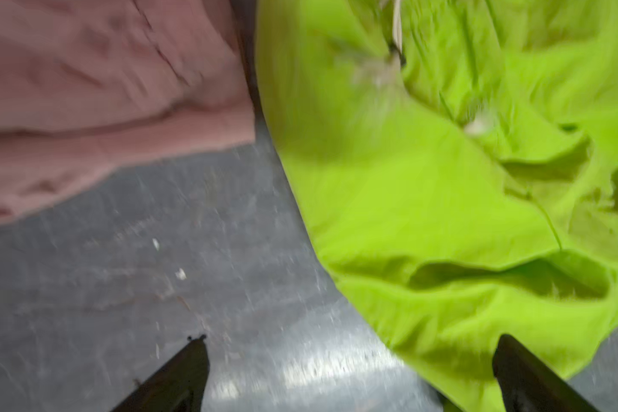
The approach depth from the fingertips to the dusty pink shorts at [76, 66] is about 12 cm.
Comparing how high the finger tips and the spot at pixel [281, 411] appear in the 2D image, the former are higher.
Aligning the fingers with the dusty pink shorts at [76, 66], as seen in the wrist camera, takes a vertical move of 7 cm up.
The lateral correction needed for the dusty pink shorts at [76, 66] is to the left.
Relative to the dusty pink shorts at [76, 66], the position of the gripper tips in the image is lower.
